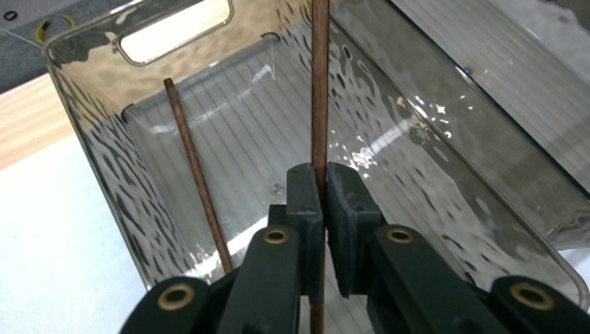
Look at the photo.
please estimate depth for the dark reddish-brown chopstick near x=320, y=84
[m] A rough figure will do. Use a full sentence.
The photo places the dark reddish-brown chopstick near x=320, y=84 at a depth of 0.09 metres.
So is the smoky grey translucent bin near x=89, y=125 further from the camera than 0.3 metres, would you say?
no
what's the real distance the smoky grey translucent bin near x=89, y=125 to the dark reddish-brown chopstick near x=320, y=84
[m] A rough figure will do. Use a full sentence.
A string stretched from the smoky grey translucent bin near x=89, y=125 to the dark reddish-brown chopstick near x=320, y=84 would measure 0.15 metres.
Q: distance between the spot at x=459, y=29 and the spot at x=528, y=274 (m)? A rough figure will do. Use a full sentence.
The real-world distance between the spot at x=459, y=29 and the spot at x=528, y=274 is approximately 0.21 metres.
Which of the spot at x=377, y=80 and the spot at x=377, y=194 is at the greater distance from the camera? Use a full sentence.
Of the two, the spot at x=377, y=80 and the spot at x=377, y=194, the farther is the spot at x=377, y=194.
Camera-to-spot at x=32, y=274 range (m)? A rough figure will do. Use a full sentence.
The distance between the lens and the spot at x=32, y=274 is 0.20 metres.
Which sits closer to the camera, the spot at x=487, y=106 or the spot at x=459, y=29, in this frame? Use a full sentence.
Looking at the spot at x=487, y=106 and the spot at x=459, y=29, what sits nearer the lens is the spot at x=487, y=106.
